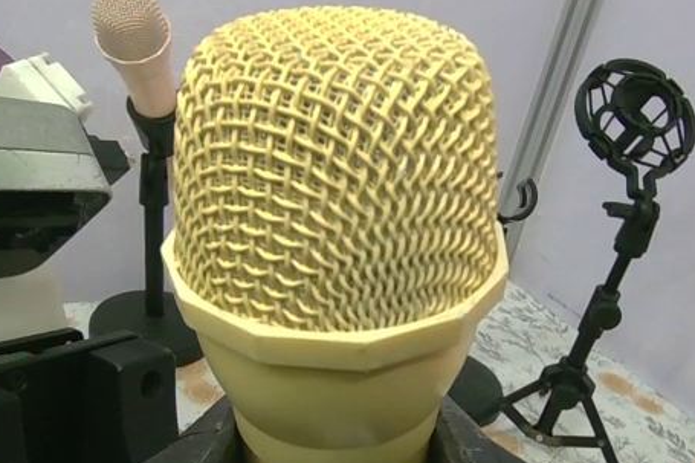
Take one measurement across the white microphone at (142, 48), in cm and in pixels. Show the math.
True size ≈ 4.3 cm
Endpoints: (103, 53), (169, 45)
Apparent size = √((169 - 103)² + (53 - 45)²) = 66 px
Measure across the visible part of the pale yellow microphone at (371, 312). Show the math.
True size ≈ 4.0 cm
Endpoints: (193, 328), (494, 302)
Apparent size = √((494 - 193)² + (328 - 302)²) = 302 px
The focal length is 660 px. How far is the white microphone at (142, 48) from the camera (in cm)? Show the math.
Distance from the camera = focal length × true size / apparent size = 660 × 4.3 / 66 = 43.0 cm
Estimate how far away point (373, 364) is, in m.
0.082
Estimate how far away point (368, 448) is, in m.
0.097
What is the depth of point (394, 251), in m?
0.079
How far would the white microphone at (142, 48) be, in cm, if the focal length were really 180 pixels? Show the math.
Distance from the camera = focal length × true size / apparent size = 180 × 4.3 / 66 = 11.7 cm
